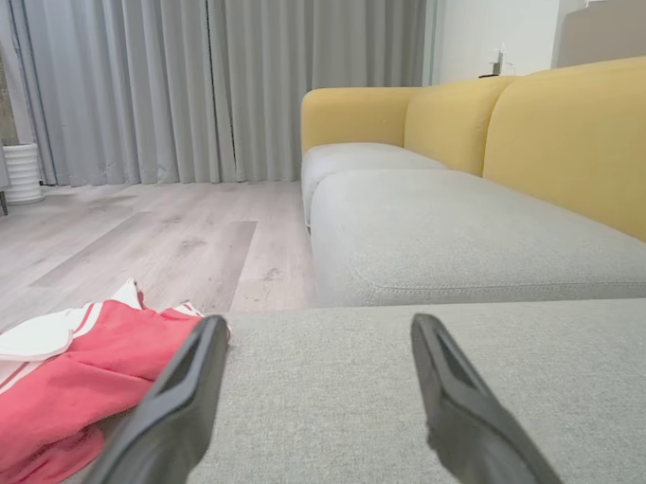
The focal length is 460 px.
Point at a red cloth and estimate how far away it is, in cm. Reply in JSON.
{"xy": [21, 439], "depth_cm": 24.3}
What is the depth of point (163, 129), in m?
3.498
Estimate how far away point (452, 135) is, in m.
1.906
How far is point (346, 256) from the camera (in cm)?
79.5
